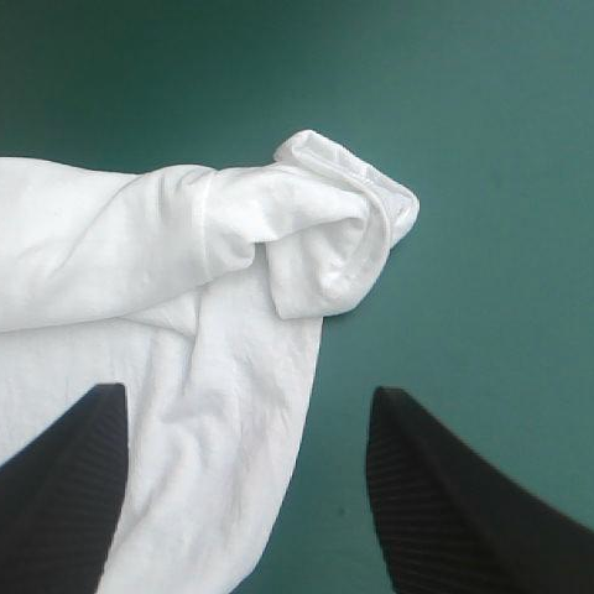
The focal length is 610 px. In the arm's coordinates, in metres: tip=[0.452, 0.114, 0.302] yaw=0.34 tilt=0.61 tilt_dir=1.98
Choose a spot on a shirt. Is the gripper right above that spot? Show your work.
Shirt: pixel (9, 373)
Spot straight below the gripper: (258, 422)
Gap right in the picture: about -0.142 m
Gap up in the picture: about 0.024 m
Picture right, in the arm's axes = (cos(yaw), sin(yaw)) = (cos(0.34), sin(0.34)) = (0.943, 0.333)
Picture up, in the arm's axes = (-sin(yaw), cos(yaw)) = (-0.333, 0.943)
Move = gap right * picture right + gap up * picture up = -0.142 * (0.943, 0.333) + 0.024 * (-0.333, 0.943) = (-0.142, -0.025) m
New position = tip + move = (0.452, 0.114) + (-0.142, -0.025) = (0.310, 0.089) m
Distance to move = sqrt((-0.142)^2 + (-0.025)^2) = 0.144 m
Lined up (within 0.02 m)? 0.144 >= 0.02, so no
